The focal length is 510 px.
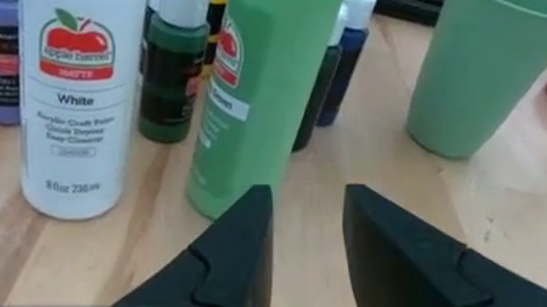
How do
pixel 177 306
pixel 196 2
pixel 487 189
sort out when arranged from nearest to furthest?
pixel 177 306 → pixel 196 2 → pixel 487 189

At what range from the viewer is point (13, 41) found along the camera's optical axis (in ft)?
0.841

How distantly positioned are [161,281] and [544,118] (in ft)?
1.645

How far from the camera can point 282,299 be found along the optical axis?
246 mm

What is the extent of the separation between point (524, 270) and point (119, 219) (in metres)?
0.233

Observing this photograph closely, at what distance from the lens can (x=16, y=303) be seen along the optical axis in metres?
0.209

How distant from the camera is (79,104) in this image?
20.6 cm

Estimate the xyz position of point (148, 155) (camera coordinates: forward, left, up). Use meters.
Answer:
(0.301, 0.074, -0.001)

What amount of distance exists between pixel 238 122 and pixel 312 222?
0.285 ft

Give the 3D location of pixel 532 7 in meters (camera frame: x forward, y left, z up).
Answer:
(0.347, -0.176, 0.100)

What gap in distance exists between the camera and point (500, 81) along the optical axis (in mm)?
332

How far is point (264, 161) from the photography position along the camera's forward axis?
25.3 centimetres

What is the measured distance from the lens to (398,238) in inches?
3.12

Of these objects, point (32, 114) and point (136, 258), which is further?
point (136, 258)

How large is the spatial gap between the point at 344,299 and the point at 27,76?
0.583 ft

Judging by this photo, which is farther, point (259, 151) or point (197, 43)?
point (197, 43)

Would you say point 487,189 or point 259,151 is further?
point 487,189

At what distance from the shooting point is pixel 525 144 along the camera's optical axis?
43.6cm

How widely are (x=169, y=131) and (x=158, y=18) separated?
7.0 cm

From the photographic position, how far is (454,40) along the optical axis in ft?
1.075

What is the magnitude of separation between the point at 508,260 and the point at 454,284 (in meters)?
0.277

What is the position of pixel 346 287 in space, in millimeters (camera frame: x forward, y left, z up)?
(262, -36, -67)

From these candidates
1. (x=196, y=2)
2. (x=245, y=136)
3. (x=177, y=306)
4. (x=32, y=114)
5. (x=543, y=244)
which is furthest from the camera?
(x=543, y=244)
